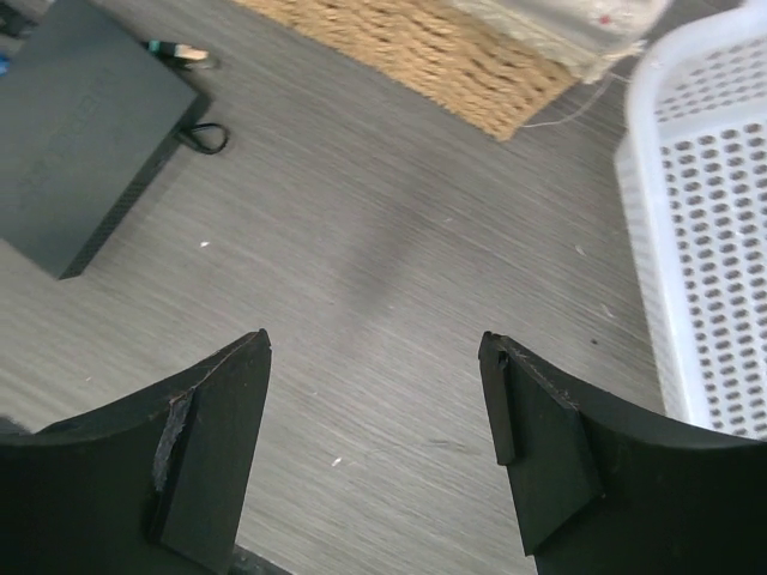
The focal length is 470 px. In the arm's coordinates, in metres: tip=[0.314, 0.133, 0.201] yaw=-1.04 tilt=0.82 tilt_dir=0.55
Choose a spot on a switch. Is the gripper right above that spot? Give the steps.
Switch: pixel (72, 131)
Going straight down, the gripper lands at: (386, 299)
Error right in the image ~ -0.203 m
Error up in the image ~ 0.111 m
Image right, in the arm's axes = (cos(yaw), sin(yaw)) = (cos(-1.04), sin(-1.04)) = (0.506, -0.862)
Image up, in the arm's axes = (-sin(yaw), cos(yaw)) = (0.862, 0.506)
Move = error right * image right + error up * image up = -0.203 * (0.506, -0.862) + 0.111 * (0.862, 0.506) = (-0.007, 0.231) m
Goal = tip + move = (0.314, 0.133) + (-0.007, 0.231) = (0.307, 0.364) m
Length of the move = sqrt((-0.007)**2 + 0.231**2) = 0.231 m
Lined up (within 0.02 m)? 0.231 >= 0.02, so no
